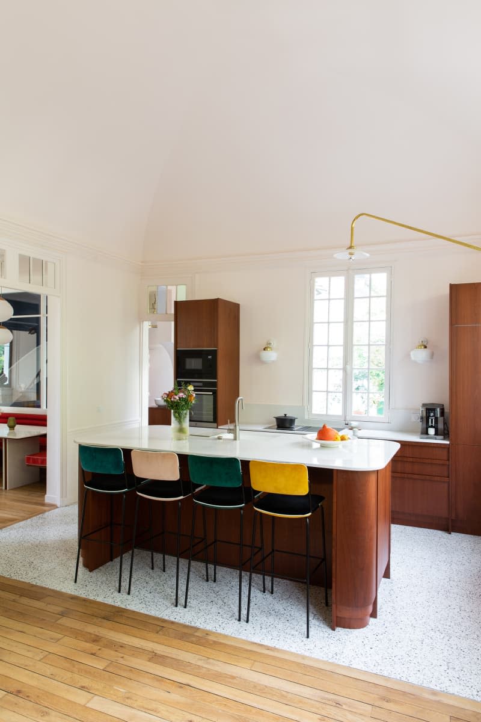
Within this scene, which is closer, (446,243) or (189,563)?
(189,563)

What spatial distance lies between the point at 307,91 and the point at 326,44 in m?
0.61

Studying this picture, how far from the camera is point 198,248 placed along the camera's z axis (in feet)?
21.5

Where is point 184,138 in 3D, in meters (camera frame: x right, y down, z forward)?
(-0.61, -2.44, 5.48)

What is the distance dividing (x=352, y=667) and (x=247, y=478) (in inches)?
56.1

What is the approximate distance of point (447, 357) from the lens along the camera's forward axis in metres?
5.36

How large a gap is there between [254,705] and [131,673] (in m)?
0.66

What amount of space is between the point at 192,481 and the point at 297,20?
353 centimetres

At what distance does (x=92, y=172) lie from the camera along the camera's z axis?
5.25m

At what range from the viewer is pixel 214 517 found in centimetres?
383

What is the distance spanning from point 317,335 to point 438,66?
297 centimetres

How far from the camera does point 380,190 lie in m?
5.33

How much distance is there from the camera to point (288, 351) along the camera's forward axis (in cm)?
616

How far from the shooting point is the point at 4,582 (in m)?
3.66

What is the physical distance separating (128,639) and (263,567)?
1037mm

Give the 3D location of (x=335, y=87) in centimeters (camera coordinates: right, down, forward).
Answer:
(87, -251, 460)

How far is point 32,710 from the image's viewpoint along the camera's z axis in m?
2.29

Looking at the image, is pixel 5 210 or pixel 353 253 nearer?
pixel 353 253

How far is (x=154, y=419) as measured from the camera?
6.43m

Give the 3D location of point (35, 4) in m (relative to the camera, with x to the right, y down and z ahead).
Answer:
(-1.41, -2.46, 3.45)

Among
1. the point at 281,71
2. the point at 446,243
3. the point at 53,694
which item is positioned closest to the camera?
the point at 53,694

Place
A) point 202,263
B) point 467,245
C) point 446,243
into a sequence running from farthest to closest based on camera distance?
point 202,263, point 446,243, point 467,245

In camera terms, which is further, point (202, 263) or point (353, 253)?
point (202, 263)
